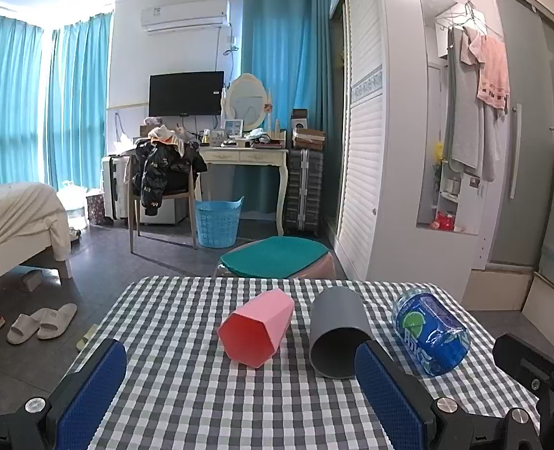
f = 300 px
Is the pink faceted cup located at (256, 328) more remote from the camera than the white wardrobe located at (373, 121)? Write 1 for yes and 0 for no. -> 0
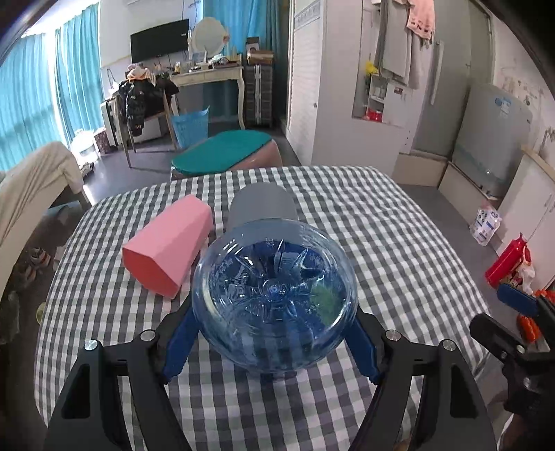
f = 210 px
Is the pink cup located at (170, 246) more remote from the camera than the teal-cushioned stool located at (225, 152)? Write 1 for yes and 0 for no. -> 0
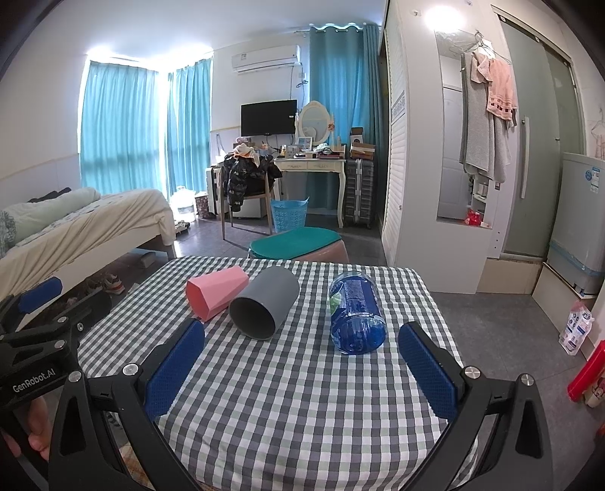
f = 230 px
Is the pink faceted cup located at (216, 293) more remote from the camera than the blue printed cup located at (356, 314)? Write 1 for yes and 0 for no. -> 1
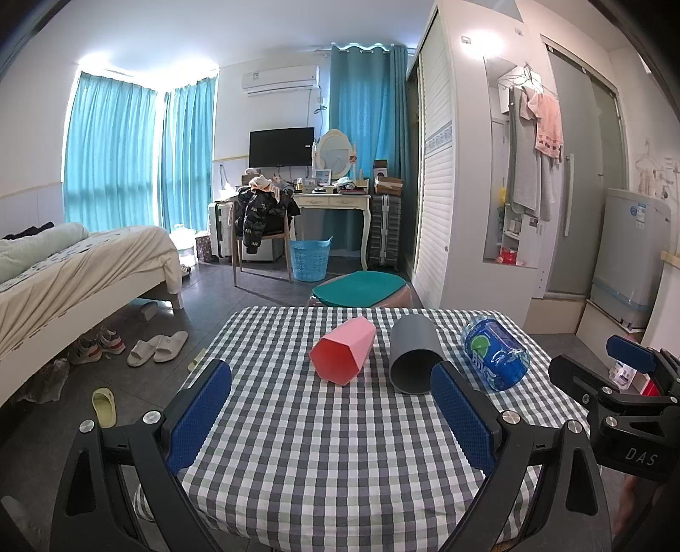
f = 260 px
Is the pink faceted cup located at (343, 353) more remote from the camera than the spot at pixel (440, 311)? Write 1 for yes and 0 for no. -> 0
